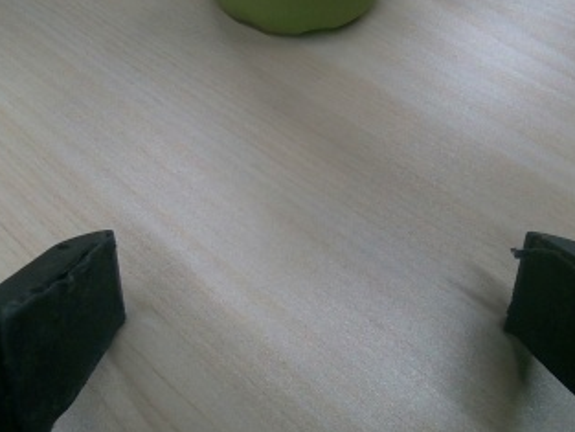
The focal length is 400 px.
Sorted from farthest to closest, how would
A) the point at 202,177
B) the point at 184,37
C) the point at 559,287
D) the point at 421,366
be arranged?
1. the point at 184,37
2. the point at 202,177
3. the point at 421,366
4. the point at 559,287

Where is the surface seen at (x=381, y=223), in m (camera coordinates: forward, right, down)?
(0.109, 0.025, 0.002)

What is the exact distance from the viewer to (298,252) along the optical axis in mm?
105

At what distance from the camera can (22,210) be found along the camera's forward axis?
0.356 feet

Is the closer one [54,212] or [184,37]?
[54,212]

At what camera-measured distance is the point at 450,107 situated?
128mm

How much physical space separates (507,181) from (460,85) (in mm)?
37

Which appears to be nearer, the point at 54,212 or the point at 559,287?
the point at 559,287

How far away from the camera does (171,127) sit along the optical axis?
12.2 cm

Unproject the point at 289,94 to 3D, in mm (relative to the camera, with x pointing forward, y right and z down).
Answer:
(129, 1, -39)

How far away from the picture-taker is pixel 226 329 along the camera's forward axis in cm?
9.5

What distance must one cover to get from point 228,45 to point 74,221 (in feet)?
0.26

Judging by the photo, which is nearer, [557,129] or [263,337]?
[263,337]

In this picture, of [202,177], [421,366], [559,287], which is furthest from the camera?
[202,177]

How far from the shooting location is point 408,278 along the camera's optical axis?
0.10 m

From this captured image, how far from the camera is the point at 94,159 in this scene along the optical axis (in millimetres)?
117

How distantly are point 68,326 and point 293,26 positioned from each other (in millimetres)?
114

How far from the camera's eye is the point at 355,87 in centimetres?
13.1

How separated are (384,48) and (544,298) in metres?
0.10

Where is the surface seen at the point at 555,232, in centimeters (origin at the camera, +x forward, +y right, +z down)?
(10.9, 7.3, 0.4)

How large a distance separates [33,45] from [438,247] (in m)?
0.15

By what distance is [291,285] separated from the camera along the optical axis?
0.330 feet

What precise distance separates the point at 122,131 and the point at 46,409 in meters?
0.08
